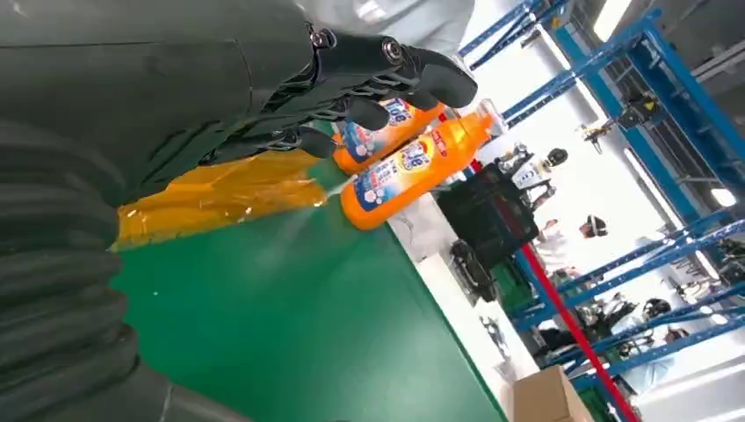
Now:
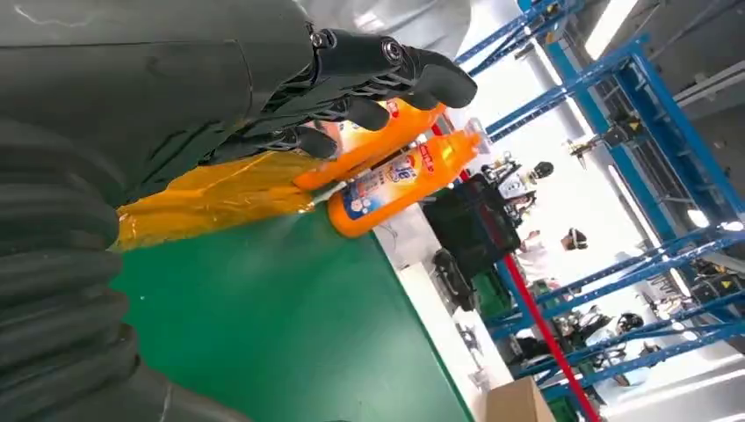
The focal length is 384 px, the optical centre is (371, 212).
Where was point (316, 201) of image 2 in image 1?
[329, 195]
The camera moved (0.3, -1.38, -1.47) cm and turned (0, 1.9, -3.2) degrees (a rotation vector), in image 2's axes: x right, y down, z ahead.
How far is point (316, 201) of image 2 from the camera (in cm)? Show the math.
Match in image 1: (329, 195)
Lens distortion: small
Corrected for the turn = (329, 195) rotated by (0, -1.9, 3.2) degrees = (317, 192)
Shift in y = 192 - 201 = -9 px, too small to triangulate
Depth by eye ≈ 61.7 cm
